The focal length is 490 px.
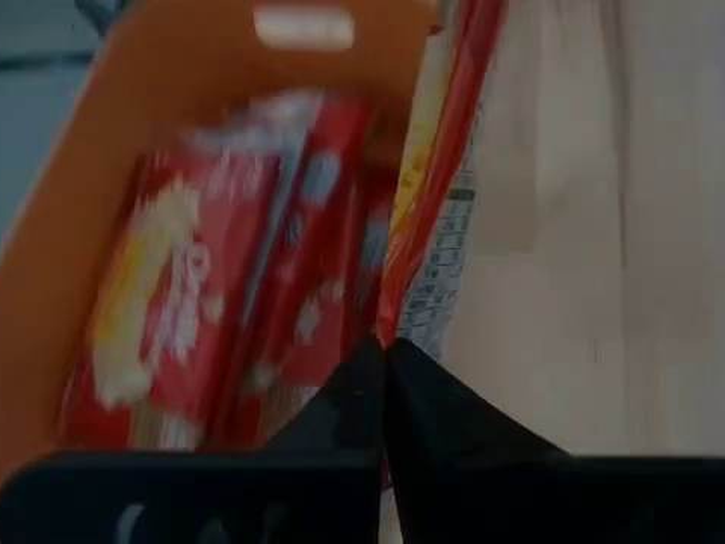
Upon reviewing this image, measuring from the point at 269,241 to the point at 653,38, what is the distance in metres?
0.278

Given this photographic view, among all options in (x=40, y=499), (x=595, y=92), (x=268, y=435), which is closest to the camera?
(x=40, y=499)

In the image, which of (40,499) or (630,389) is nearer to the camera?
(40,499)

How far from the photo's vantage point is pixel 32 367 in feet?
0.720

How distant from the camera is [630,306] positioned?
0.852ft

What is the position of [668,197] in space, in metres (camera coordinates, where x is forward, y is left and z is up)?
(0.277, -0.170, 0.042)

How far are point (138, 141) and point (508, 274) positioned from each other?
0.219 m

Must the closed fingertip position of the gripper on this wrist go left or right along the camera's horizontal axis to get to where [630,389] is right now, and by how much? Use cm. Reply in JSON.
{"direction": "right", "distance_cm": 12.7}

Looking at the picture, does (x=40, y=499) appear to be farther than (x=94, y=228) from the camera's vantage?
No

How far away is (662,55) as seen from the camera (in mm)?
310

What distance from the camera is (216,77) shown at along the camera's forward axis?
0.294 m

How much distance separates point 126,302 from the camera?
227 mm

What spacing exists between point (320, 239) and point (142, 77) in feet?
0.465

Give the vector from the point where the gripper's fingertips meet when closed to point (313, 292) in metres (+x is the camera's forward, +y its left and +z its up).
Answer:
(0.128, 0.030, 0.010)

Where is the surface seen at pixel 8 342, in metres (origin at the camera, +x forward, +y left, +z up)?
(0.211, 0.159, -0.032)

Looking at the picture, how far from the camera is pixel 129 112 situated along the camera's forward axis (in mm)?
263

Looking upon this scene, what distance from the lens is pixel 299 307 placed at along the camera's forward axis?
233 millimetres

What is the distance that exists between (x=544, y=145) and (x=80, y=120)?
0.857 feet

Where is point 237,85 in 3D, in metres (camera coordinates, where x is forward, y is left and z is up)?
(0.299, 0.077, 0.115)

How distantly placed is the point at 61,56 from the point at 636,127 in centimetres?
214.1

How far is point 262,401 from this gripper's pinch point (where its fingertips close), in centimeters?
13.1

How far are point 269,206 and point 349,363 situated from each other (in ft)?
0.519

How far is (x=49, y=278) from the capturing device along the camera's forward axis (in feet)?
0.743

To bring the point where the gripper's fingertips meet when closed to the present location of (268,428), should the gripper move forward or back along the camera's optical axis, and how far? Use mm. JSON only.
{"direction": "forward", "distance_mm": 110}

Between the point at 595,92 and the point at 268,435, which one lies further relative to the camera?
the point at 595,92

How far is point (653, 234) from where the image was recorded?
0.888 ft

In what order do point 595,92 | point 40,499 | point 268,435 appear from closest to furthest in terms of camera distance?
point 40,499 < point 268,435 < point 595,92
